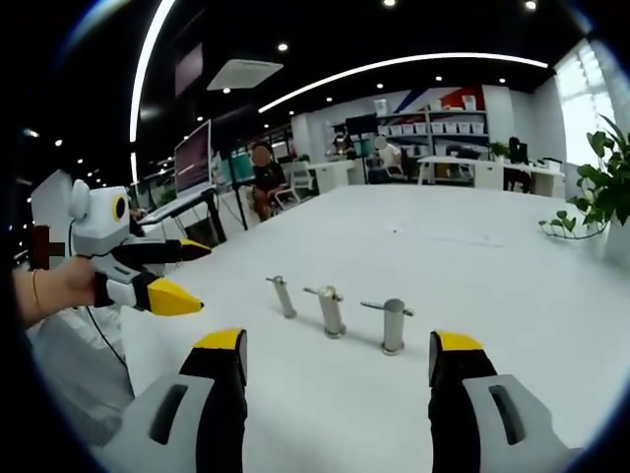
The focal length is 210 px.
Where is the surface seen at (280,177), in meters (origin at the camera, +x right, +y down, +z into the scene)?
(-0.579, -0.755, 2.382)

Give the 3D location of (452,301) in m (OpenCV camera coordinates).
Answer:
(0.168, 0.082, 0.238)

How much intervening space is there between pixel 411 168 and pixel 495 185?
225.0 centimetres

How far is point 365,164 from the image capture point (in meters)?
3.841

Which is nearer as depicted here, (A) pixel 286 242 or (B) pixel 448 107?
(A) pixel 286 242

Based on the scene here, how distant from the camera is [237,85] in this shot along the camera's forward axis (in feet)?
8.686

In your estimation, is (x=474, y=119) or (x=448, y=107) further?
(x=448, y=107)

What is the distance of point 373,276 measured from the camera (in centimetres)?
32.9

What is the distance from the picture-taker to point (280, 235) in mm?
581

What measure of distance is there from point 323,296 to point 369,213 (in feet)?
1.547

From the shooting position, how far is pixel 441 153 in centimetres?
413.9

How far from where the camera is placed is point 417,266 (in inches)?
12.96

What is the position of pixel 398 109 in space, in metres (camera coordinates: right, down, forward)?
(1.863, -3.485, 4.539)

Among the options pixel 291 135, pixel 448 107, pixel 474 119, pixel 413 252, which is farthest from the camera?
pixel 291 135

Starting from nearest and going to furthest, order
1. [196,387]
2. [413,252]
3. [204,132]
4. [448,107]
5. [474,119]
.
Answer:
[196,387] < [413,252] < [204,132] < [474,119] < [448,107]

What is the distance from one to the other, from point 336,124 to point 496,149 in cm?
432.5

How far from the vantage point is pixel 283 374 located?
7.24 inches

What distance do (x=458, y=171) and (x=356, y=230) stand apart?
420.3 cm

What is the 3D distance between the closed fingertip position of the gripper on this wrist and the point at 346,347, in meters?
0.104

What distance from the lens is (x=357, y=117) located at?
3.506m

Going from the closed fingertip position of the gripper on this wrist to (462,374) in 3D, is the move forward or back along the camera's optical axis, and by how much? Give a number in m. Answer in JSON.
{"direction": "back", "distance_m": 0.049}

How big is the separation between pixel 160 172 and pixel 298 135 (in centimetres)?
411.2

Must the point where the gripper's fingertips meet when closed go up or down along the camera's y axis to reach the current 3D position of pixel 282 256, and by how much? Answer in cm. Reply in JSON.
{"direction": "up", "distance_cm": 2.7}

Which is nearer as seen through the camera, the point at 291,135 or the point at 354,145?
the point at 354,145

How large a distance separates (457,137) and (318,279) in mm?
5187

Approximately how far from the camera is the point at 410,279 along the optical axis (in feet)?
0.993

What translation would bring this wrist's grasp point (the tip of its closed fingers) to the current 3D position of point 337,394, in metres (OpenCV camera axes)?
(0.004, 0.083, 0.031)
